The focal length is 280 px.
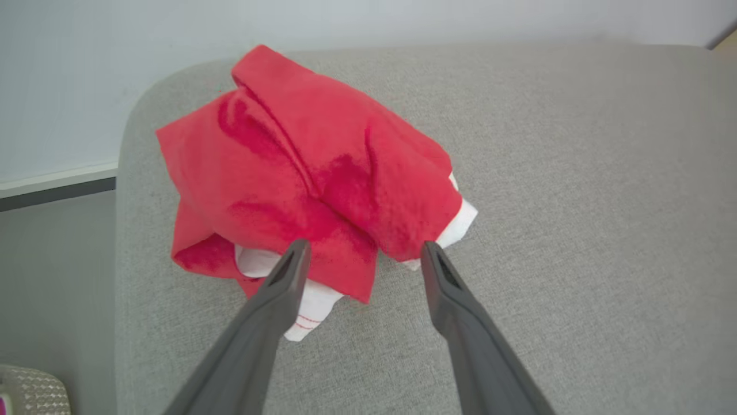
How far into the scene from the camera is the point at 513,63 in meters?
0.27

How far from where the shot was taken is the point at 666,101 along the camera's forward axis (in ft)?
0.86

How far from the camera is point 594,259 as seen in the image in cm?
18.2

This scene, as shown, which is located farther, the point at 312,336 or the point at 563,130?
the point at 563,130

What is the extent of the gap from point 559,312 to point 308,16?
427mm

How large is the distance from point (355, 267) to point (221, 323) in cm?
8.8

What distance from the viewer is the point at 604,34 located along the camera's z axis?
0.47m

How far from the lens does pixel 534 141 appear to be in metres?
0.22

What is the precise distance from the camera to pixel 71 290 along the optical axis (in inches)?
17.74

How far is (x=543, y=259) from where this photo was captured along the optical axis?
18.0 cm

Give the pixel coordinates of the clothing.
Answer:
[322, 173]

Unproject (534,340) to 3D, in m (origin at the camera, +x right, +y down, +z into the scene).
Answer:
(0.100, 0.064, 0.159)

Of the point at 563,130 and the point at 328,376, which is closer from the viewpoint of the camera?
the point at 328,376

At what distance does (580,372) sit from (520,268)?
66 millimetres

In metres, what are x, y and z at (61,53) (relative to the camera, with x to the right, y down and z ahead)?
(-0.369, -0.218, 0.323)

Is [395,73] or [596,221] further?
[395,73]

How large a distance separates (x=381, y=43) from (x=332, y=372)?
1.468ft

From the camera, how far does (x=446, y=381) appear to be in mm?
151
